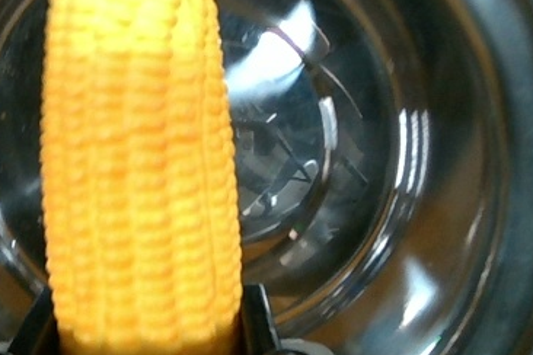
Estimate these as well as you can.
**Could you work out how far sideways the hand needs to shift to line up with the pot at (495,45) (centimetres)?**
Right by 10.7 centimetres.

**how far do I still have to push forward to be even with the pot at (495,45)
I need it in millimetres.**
21 millimetres.

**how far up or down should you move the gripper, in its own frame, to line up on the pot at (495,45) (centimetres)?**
Up by 7.7 centimetres.

